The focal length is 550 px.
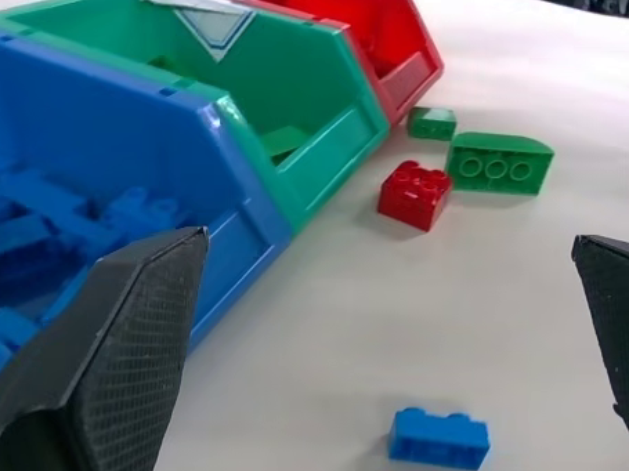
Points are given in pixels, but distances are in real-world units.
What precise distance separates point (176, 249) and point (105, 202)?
18.7 cm

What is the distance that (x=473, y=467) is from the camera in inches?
7.54

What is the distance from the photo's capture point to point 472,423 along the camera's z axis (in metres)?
0.189

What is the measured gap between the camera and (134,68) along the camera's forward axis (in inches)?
9.07

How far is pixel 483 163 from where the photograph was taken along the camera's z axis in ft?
1.065

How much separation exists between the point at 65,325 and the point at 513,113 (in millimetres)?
421

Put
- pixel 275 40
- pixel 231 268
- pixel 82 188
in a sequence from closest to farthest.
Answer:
1. pixel 231 268
2. pixel 82 188
3. pixel 275 40

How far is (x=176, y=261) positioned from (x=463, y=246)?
235 millimetres

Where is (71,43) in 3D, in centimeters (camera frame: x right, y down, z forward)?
(-10.9, -8.7, 24.8)

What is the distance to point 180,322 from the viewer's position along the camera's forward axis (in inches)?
3.50

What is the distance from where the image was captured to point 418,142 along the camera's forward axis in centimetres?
37.3

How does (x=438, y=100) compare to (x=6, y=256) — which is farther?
(x=438, y=100)

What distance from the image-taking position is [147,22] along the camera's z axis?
33.8 centimetres

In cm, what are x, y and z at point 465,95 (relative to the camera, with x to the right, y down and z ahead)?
(12.5, -11.7, 44.3)

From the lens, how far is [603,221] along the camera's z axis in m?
0.325

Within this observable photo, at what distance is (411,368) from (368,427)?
0.112ft

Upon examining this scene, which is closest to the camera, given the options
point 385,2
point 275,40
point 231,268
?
point 231,268

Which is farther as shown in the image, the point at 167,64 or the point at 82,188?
the point at 167,64

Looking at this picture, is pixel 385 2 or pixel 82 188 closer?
pixel 82 188

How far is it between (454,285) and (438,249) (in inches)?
1.05

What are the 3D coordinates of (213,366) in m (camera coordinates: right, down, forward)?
(-0.040, 0.053, 0.224)

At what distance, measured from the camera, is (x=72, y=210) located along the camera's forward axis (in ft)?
0.814
